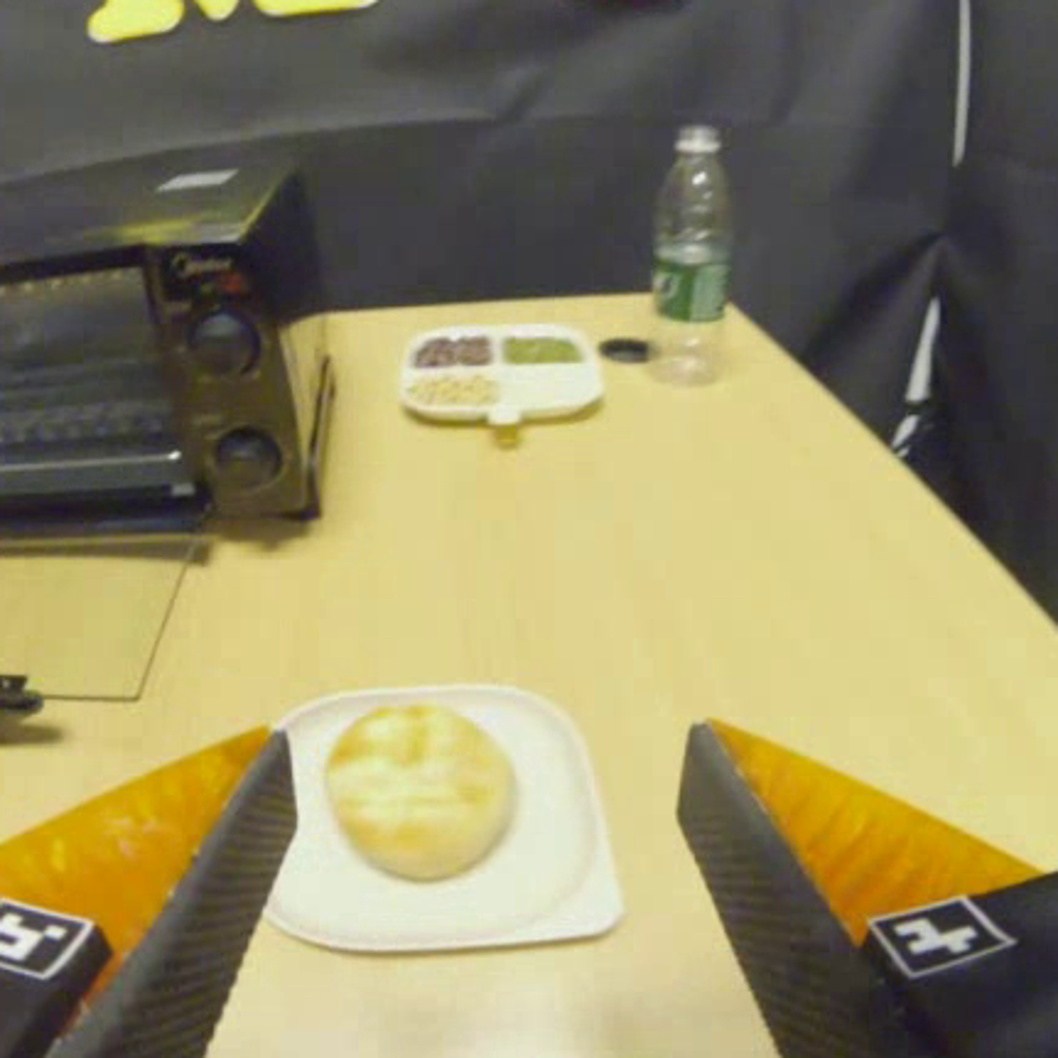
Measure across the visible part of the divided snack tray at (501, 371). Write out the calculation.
Actual span ≈ 15.4 cm
Opposite edges: (401, 375), (602, 375)
Span in the image = 602 - 401 = 201 px
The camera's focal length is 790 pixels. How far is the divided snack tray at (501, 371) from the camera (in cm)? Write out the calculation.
Distance = focal length × actual span / span in the image = 790 × 15.4 / 201 = 60.5 cm
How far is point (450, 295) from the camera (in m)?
0.929
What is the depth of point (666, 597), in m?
0.395
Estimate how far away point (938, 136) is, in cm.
84.4
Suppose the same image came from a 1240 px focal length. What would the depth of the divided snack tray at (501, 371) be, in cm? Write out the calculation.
Distance = focal length × actual span / span in the image = 1240 × 15.4 / 201 = 95.0 cm
